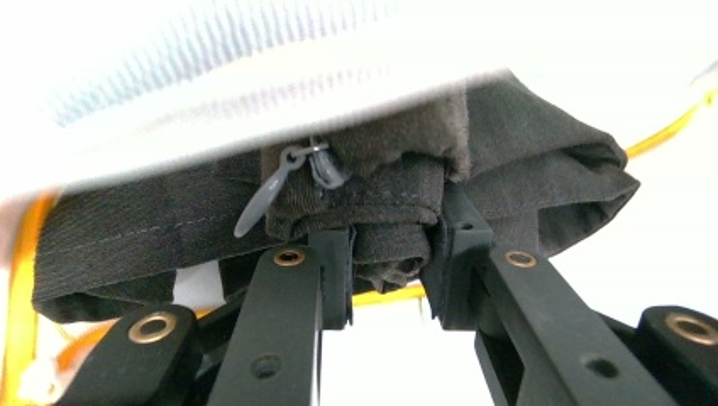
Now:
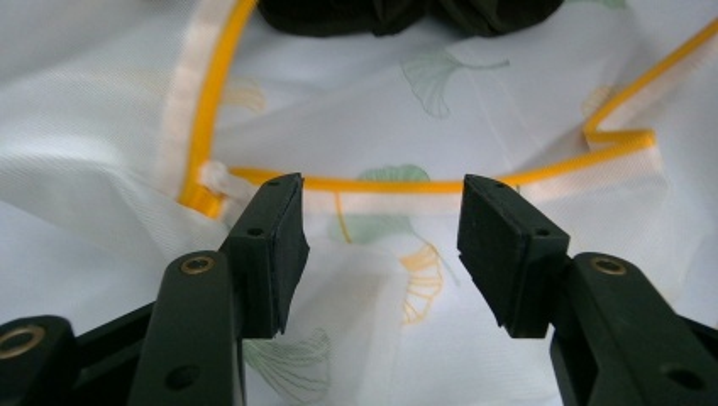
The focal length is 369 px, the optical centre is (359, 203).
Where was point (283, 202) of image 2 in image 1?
on the gripper
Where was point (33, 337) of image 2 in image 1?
on the gripper
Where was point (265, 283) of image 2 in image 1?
on the gripper
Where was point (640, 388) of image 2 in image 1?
on the gripper
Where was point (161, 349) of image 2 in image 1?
on the gripper
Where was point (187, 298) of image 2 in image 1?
on the gripper
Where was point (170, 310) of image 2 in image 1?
on the gripper
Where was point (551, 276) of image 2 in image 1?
on the gripper
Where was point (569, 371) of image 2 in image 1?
on the gripper
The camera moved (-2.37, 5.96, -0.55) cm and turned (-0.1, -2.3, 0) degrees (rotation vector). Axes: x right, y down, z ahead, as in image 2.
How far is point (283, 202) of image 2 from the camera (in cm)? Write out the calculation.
Same point in image 1: it moves with the camera, so can't triangulate
Depth ≈ 8.7 cm
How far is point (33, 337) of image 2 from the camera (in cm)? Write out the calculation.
Same point in image 1: it moves with the camera, so can't triangulate
Depth ≈ 5.6 cm
